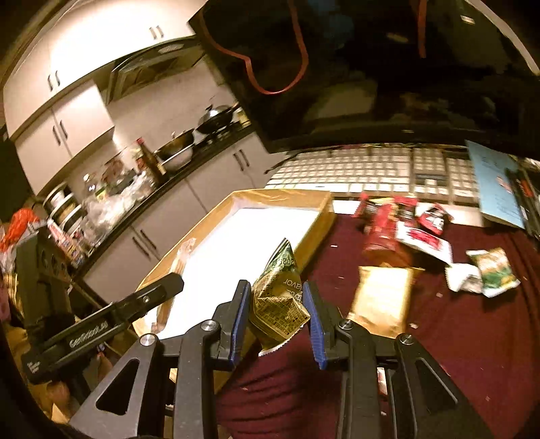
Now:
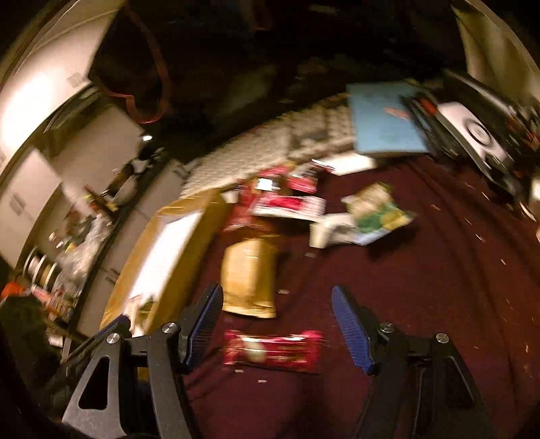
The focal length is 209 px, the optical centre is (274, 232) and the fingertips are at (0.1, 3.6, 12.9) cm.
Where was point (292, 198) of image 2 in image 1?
[430, 236]
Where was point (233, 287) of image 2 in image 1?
[372, 312]
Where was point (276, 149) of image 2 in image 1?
[399, 177]
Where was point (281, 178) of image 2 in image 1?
[413, 210]
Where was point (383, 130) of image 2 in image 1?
[496, 197]
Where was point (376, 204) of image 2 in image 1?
[498, 264]
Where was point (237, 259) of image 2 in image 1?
[379, 284]
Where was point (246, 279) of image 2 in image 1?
[393, 308]
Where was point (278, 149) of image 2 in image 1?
[402, 178]
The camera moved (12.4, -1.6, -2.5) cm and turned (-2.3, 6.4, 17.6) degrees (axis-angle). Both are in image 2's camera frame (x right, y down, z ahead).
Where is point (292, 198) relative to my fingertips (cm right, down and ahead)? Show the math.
In image 1: (430, 236)
Lens distortion: too large to triangulate
Estimated depth ≈ 22.4 cm
Right of the camera = (x - centre x) · depth / focal length = (292 - 274) · 22.4 / 209 = 1.9 cm
Down from the camera = (y - centre y) · depth / focal length = (198 - 232) · 22.4 / 209 = -3.6 cm
Offset = (right, down, depth) - fingertips = (1.9, -3.6, 22.4) - (0.1, 3.6, 12.9) = (1.8, -7.2, 9.5) cm
Between the fingers? no
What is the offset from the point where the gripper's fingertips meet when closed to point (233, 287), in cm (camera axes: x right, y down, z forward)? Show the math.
In image 1: (372, 312)
Lens distortion: too large to triangulate
Estimated depth ≈ 19.4 cm
Right of the camera ≈ -4.0 cm
Down from the camera ≈ 5.3 cm
Offset = (right, down, depth) - fingertips = (-4.0, 5.3, 19.4) - (0.1, 3.6, 12.9) = (-4.1, 1.7, 6.5) cm
Between the fingers? no
